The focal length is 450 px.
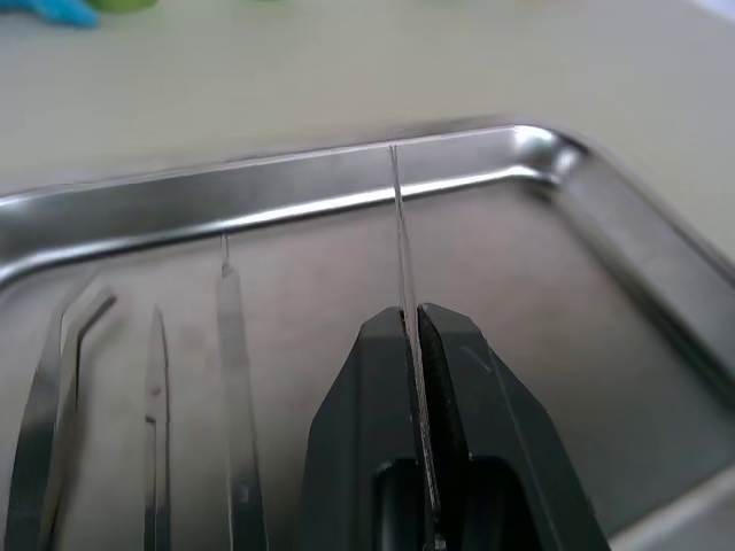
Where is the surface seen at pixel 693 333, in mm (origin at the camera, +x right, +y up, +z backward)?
(123, -22, -170)

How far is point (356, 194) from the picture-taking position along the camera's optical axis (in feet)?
0.66

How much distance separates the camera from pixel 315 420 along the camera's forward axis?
65mm

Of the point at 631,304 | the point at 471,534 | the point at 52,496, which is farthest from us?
the point at 631,304

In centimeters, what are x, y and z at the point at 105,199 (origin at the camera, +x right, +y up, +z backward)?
(-9.4, 2.7, -16.1)

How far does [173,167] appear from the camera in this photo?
16.7 centimetres

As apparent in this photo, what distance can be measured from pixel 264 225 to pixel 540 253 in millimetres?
122

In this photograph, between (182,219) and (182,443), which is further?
(182,219)

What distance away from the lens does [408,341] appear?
0.266 feet

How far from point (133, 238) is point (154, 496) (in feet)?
0.32

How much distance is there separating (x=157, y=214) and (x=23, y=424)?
3.18 inches

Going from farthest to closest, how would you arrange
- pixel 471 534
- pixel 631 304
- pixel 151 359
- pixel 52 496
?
pixel 631 304 → pixel 151 359 → pixel 52 496 → pixel 471 534

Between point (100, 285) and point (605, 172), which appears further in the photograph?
point (605, 172)

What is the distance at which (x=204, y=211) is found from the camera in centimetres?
17.8

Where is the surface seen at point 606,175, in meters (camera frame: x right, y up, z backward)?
(0.107, 0.045, -0.202)

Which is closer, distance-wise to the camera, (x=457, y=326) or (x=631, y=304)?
(x=457, y=326)

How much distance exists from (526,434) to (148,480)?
10.8 cm

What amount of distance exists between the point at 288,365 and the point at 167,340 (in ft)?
0.14

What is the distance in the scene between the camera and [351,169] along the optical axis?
19.3 centimetres

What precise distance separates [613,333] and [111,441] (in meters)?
0.17

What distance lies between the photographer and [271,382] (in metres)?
0.15

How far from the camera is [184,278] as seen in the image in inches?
6.67

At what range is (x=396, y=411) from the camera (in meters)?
0.06
